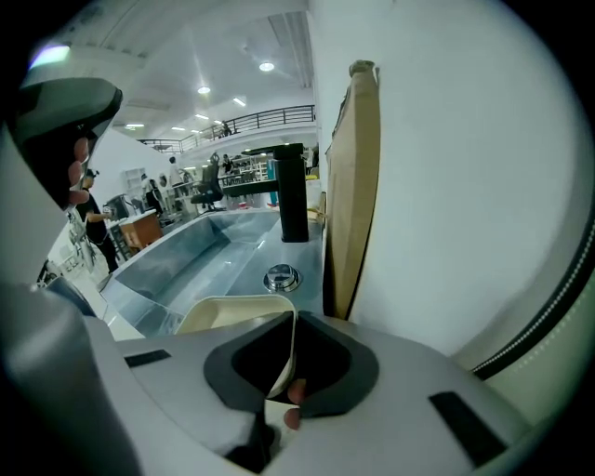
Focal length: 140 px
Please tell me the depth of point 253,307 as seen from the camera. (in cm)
16.2 cm
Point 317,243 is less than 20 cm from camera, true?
no
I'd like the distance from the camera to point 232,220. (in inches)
20.5 in
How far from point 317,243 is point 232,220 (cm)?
39.5 cm
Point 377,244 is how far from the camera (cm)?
9.3 cm
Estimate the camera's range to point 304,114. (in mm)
4860 mm
